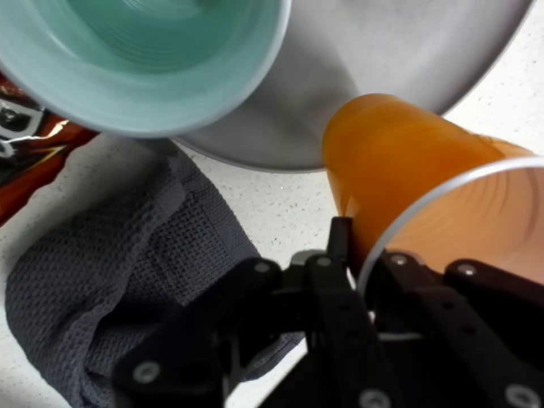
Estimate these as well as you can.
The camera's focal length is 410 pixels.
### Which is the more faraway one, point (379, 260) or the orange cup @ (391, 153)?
I'd go with the orange cup @ (391, 153).

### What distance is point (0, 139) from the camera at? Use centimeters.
Around 18.3 cm.

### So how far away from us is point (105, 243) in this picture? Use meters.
Maybe 0.245 m.

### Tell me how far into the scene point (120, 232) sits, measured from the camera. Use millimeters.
About 236 mm.

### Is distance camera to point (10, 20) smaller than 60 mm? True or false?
false

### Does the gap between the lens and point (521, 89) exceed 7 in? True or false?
true

